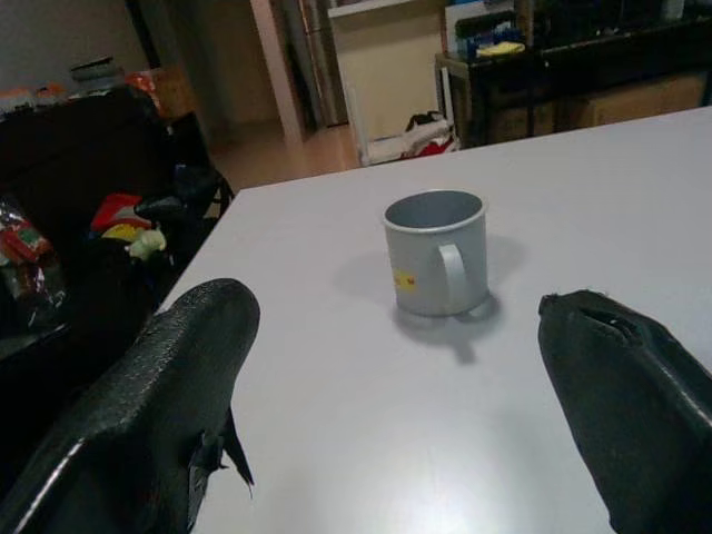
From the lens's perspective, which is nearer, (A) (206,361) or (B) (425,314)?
(A) (206,361)

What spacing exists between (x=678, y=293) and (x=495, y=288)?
13.3 centimetres

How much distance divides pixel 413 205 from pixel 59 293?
3.606 ft

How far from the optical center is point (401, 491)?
24.1 cm

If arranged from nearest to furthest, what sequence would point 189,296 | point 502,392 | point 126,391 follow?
1. point 126,391
2. point 189,296
3. point 502,392

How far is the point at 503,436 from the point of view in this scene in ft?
0.853

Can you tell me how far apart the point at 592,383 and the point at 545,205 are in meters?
0.466

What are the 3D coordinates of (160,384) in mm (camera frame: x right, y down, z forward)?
(-27, 16, 62)

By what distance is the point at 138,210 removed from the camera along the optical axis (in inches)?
47.14

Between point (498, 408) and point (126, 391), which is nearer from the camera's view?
point (126, 391)

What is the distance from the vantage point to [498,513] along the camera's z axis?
0.729ft

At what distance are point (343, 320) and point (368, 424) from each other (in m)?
0.114

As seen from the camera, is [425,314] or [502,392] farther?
[425,314]

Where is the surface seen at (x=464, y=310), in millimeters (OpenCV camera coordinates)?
(85, 35, 364)

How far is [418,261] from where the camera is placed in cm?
33.5

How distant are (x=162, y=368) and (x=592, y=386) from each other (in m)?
0.071

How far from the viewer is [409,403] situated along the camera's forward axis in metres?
0.294

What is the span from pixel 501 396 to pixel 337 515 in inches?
4.82

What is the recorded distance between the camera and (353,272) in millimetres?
451

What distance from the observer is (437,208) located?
1.270 ft

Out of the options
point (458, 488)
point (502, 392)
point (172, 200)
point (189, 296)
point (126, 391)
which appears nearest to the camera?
point (126, 391)

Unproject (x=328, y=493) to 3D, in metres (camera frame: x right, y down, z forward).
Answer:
(-0.016, 0.124, 0.247)

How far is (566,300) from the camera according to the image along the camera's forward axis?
90 mm
